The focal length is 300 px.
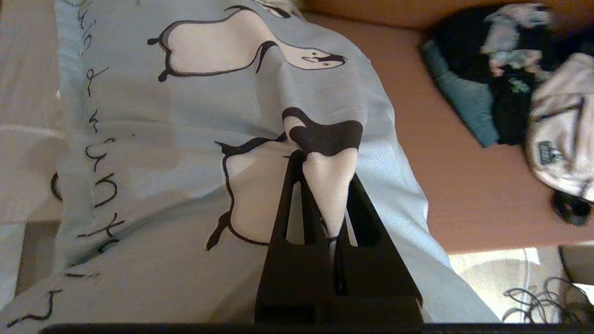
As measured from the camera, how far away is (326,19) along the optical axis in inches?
24.39

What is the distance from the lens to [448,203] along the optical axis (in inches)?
23.98

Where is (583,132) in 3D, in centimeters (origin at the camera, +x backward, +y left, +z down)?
(-59.5, -58.8, -7.2)

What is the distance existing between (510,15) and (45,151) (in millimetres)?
876

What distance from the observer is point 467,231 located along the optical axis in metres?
0.609

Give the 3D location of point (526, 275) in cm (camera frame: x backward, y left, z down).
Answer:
(-113.7, -90.0, 42.1)

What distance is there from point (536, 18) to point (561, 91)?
161mm

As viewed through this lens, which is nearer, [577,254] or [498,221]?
[498,221]

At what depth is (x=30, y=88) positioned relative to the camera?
0.458 m

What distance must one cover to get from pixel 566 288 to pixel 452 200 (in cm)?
106.4

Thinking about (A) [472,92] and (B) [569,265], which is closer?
(A) [472,92]

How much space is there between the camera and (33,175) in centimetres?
43.1

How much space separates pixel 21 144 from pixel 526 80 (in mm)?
934

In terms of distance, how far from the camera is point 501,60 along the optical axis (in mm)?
612

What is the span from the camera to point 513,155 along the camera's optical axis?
0.677 m

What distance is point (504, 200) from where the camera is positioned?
25.55 inches

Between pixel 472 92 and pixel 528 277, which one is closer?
pixel 472 92

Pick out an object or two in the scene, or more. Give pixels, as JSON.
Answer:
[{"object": "penguin pillow", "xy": [185, 139]}]
